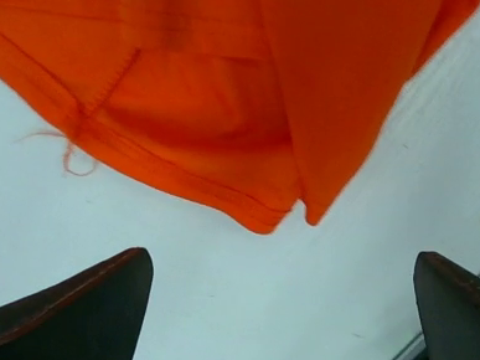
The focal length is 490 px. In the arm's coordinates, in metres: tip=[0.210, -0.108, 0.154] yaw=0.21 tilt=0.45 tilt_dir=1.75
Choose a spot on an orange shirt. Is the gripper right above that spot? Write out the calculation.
Orange shirt: at (223, 46)
Going straight down, the gripper lands at: (287, 145)
Gap right in the picture ~ -0.033 m
Gap up in the picture ~ 0.048 m
Picture right, in the arm's axes = (cos(yaw), sin(yaw)) = (cos(0.21), sin(0.21)) = (0.978, 0.208)
Picture up, in the arm's axes = (-sin(yaw), cos(yaw)) = (-0.208, 0.978)
Move = gap right * picture right + gap up * picture up = -0.033 * (0.978, 0.208) + 0.048 * (-0.208, 0.978) = (-0.042, 0.040) m
Target = tip + move = (0.210, -0.108) + (-0.042, 0.040) = (0.168, -0.068) m
Length of the move = sqrt((-0.042)**2 + 0.040**2) = 0.058 m
Lined up (within 0.02 m)? 0.058 >= 0.02, so no
